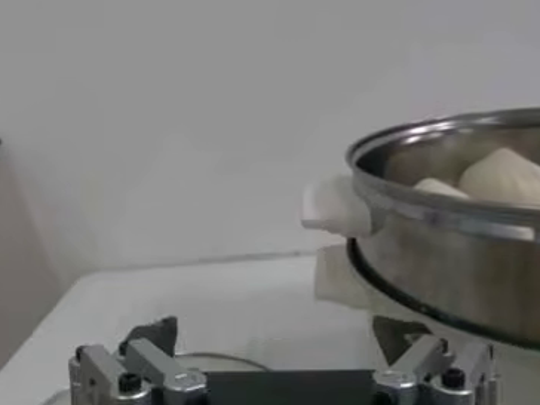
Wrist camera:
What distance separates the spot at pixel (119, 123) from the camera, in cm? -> 69.4 centimetres
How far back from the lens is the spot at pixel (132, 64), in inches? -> 26.2 inches
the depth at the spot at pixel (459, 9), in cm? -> 63.2 centimetres
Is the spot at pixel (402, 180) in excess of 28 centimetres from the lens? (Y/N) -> Y
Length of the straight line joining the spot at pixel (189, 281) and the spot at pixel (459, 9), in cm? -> 50.7 centimetres
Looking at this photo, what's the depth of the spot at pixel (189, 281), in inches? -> 27.6 inches
